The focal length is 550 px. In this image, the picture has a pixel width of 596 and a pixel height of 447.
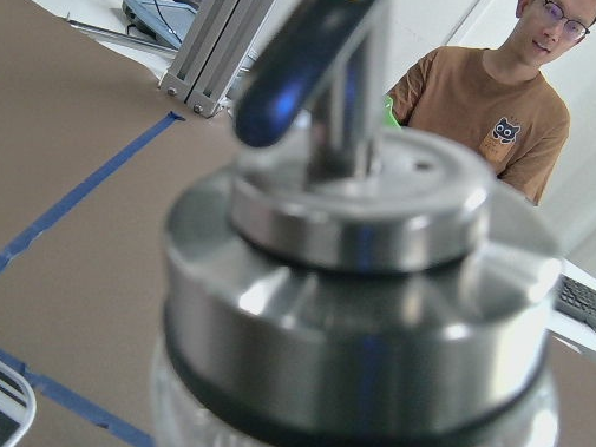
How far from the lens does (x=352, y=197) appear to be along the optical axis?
7.88 inches

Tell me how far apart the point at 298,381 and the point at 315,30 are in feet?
0.36

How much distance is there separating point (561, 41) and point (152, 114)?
4.433 feet

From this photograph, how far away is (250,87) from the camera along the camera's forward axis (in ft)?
0.48

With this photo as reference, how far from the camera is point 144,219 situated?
1.340 ft

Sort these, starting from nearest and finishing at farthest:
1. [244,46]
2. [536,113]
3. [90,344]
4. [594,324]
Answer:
[90,344] → [244,46] → [594,324] → [536,113]

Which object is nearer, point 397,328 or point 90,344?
point 397,328

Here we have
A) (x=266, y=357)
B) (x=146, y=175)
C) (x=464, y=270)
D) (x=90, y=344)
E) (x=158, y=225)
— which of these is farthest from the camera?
(x=146, y=175)

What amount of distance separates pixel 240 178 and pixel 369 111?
59mm

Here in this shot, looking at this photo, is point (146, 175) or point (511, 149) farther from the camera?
point (511, 149)

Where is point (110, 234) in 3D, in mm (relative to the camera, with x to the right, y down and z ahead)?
(-131, 7, 375)

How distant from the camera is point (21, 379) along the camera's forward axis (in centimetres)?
23.8

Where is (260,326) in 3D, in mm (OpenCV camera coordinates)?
(-13, 34, 181)

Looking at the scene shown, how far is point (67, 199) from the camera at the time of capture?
1.236 ft

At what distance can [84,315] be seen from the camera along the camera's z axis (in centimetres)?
31.1

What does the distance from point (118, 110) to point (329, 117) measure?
1.215 feet

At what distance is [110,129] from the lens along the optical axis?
18.73 inches

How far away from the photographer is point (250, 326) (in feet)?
0.60

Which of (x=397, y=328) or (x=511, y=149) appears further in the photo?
(x=511, y=149)

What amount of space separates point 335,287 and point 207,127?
42.4 centimetres

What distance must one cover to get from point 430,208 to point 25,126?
0.34 meters

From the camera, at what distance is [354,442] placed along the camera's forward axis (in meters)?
0.19

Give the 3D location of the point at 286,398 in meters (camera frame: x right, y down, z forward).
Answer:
(-0.004, 0.059, 0.184)
